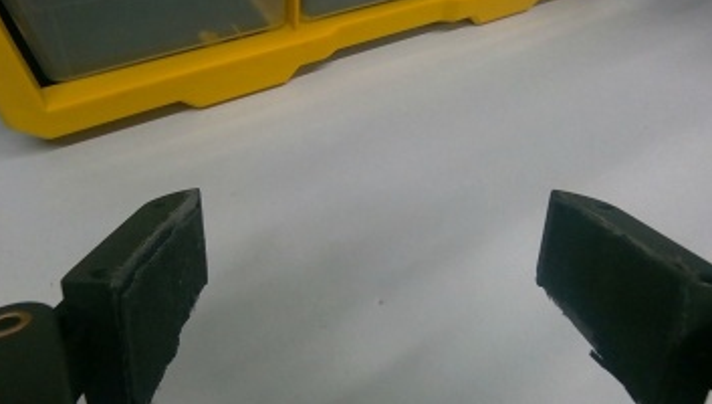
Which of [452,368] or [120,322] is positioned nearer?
[120,322]

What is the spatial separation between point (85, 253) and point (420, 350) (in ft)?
0.446

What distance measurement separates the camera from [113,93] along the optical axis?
0.631 ft

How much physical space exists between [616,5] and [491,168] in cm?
22.8

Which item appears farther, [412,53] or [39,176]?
[412,53]

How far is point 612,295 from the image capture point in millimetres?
79

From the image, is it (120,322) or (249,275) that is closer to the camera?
(120,322)

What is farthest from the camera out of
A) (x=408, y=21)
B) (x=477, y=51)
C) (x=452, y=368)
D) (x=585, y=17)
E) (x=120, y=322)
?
(x=585, y=17)

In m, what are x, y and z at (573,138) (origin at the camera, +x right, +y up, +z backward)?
(0.119, 0.035, -0.244)

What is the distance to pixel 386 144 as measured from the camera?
0.226 m

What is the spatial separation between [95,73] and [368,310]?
0.529ft

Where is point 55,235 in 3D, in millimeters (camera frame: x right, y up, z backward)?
(-123, -14, -173)

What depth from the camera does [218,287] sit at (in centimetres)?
16.9

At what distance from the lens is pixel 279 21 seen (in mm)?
224

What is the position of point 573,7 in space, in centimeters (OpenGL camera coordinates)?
(16.6, 14.9, -33.5)

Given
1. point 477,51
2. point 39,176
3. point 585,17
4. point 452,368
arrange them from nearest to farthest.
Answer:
1. point 452,368
2. point 39,176
3. point 477,51
4. point 585,17

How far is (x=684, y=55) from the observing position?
308mm

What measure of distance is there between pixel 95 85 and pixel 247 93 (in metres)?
0.073

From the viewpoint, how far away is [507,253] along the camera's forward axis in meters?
0.193

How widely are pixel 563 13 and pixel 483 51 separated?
94 millimetres

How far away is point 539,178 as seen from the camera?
8.73 inches

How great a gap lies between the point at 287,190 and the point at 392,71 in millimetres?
109

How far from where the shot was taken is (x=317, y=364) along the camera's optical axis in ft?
0.511
